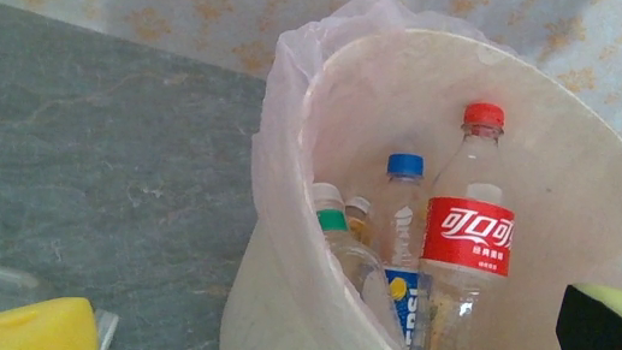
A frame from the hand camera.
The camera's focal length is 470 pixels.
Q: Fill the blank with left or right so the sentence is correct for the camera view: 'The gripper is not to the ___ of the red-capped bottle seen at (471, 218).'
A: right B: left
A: A: right
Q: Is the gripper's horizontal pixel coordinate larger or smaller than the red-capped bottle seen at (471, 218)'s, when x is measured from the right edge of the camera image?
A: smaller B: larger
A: B: larger
